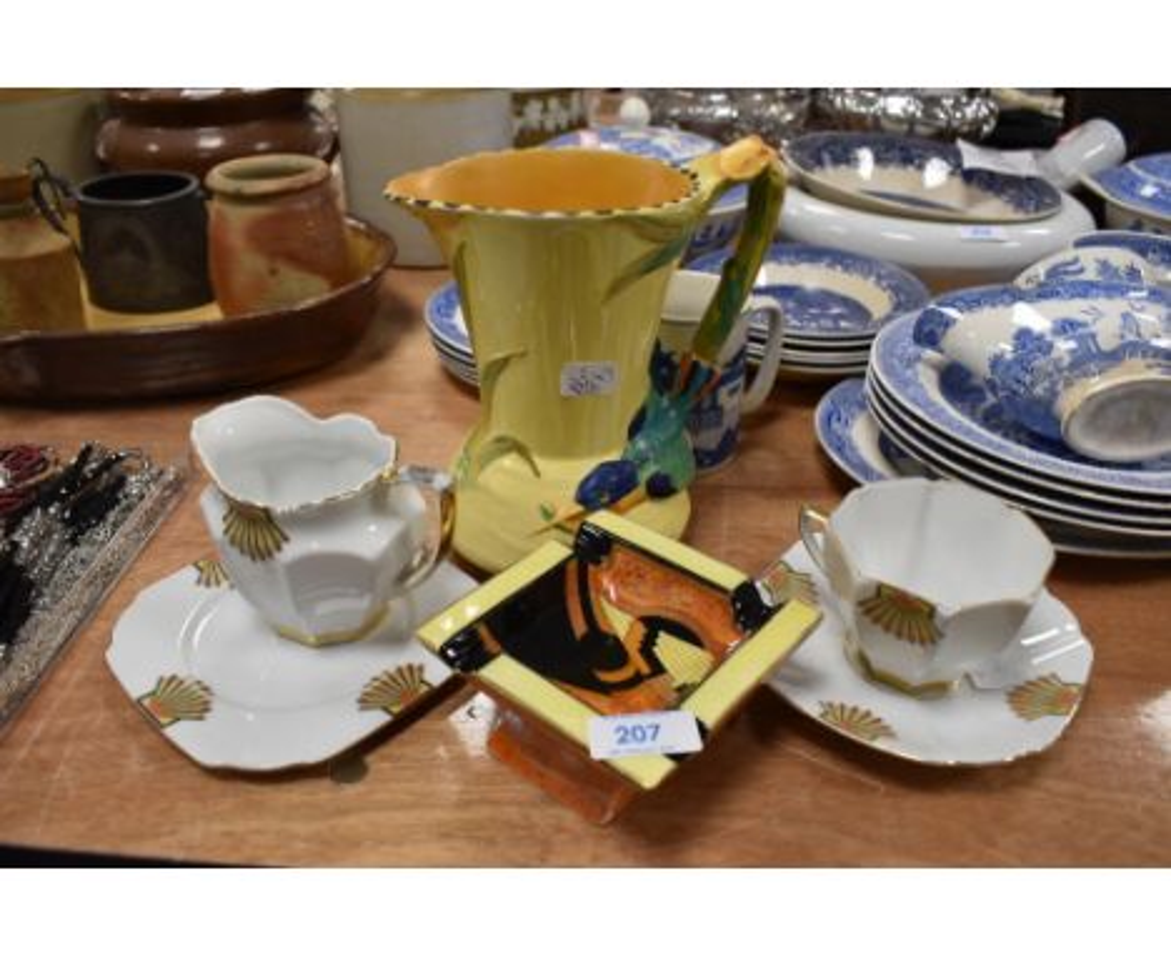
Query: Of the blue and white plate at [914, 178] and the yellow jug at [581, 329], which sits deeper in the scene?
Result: blue and white plate
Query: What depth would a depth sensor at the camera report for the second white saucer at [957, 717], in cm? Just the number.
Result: 63.9
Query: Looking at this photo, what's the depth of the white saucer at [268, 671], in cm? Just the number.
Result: 66.0
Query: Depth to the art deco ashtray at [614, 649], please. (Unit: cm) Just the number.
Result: 65.0
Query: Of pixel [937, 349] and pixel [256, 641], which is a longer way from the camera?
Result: pixel [937, 349]
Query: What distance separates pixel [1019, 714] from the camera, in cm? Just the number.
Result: 63.6
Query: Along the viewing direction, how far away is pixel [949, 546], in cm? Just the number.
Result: 69.3
